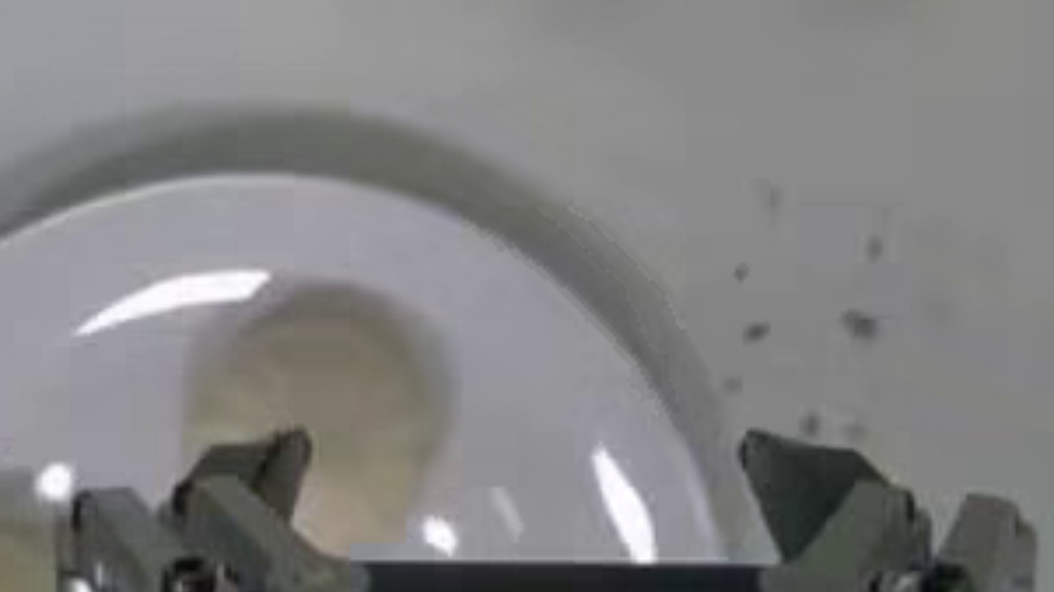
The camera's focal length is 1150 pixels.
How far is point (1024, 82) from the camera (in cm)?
44.3
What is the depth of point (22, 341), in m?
0.362
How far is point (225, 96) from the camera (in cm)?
39.1
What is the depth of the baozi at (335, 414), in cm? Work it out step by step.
Physical size ≈ 8.0 cm
Endpoints: (232, 339), (421, 478)
Size in pixels = √((421 - 232)² + (478 - 339)²) = 235 px
Distance from the camera = focal length × physical size / size in pixels = 1150 × 8.0 / 235 = 39.1 cm
